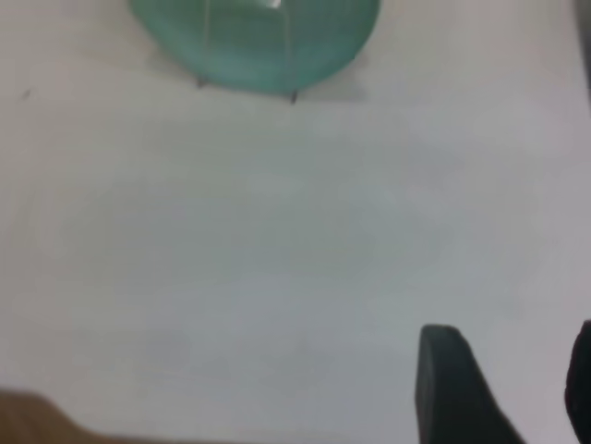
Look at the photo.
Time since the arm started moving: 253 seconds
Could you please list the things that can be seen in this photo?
A green rounded object with thin wires, a pale tabletop, two black gripper fingers and a brown object at the lower left corner are in view.
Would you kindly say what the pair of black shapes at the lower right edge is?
The gripper's fingers
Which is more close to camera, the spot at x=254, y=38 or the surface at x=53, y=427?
The surface at x=53, y=427 is in front.
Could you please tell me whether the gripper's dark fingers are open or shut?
Open
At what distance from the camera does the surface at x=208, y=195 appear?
That's 465 mm.
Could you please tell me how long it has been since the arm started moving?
It has been 253 seconds since the arm started moving.
